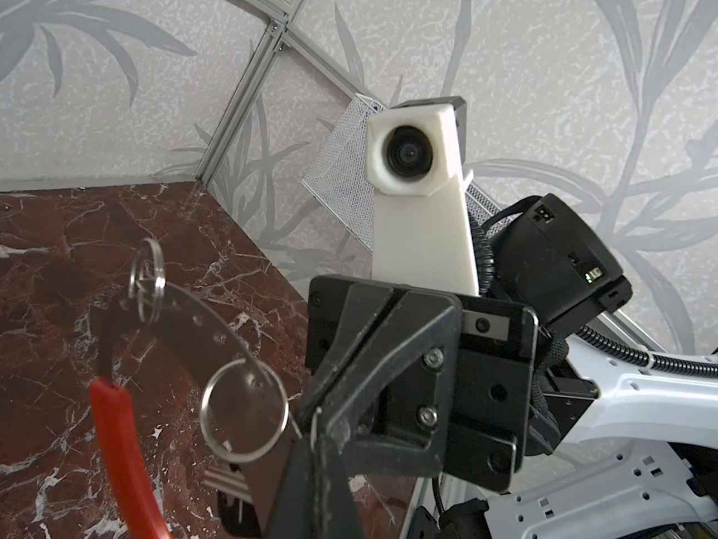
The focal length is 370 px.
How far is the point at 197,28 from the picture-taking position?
23.50 inches

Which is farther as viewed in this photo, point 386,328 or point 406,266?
point 406,266

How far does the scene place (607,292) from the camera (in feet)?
0.742

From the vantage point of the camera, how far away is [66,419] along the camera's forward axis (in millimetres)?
364

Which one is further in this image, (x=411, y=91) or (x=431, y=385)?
(x=411, y=91)

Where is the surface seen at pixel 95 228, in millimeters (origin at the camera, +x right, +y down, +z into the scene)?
(-415, -60, 541)

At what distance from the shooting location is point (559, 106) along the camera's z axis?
62.4cm

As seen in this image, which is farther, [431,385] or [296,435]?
[431,385]

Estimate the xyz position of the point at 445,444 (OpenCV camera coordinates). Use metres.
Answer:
(0.033, 0.064, 0.158)

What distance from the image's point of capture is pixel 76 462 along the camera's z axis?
349mm

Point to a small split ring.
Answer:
(203, 408)

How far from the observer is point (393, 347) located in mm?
130

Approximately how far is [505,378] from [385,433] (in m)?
0.053

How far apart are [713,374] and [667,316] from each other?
0.373 meters

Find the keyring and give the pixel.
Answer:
(244, 411)

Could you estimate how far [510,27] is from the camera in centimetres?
62.0

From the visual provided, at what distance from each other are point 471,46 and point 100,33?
0.583 metres

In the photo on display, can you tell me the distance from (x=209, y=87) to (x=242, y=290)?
0.393m

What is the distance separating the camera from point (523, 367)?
0.160 meters
